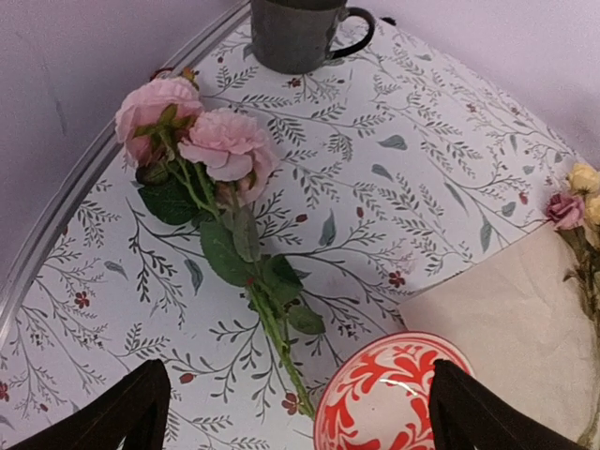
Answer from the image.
required vertical fingertip shift to the dark mug at <292, 30>, wrist frame (mm; count down as positive): -132
fingertips to the paper at <509, 311> along approach axis (mm): 128
viewer distance to the dark mug at <292, 30> (mm): 249
the dark mug at <292, 30> horizontal offset from tool tip (mm; positive means right): -5
